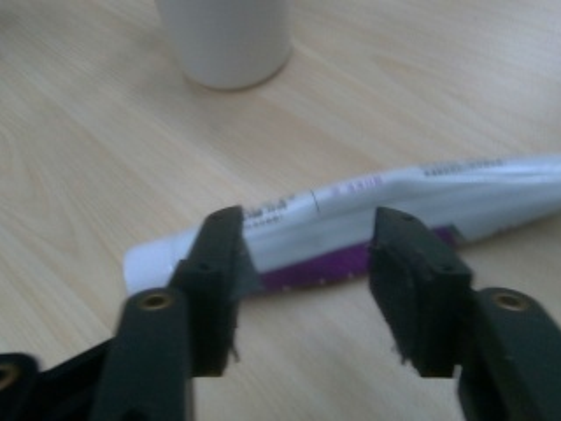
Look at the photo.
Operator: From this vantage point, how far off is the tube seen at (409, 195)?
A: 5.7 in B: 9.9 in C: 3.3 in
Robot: A
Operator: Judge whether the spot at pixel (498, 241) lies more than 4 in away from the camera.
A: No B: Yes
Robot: B
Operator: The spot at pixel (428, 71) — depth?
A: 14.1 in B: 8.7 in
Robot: B
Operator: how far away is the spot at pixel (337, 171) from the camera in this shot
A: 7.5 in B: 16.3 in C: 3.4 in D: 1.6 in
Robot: A
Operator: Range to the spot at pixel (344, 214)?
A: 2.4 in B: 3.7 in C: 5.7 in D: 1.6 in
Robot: C
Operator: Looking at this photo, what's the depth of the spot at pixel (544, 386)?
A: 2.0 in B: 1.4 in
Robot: A
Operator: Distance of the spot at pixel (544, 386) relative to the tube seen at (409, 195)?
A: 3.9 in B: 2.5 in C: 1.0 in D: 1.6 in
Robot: A
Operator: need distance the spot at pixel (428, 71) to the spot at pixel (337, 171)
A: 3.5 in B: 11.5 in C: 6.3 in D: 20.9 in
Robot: A
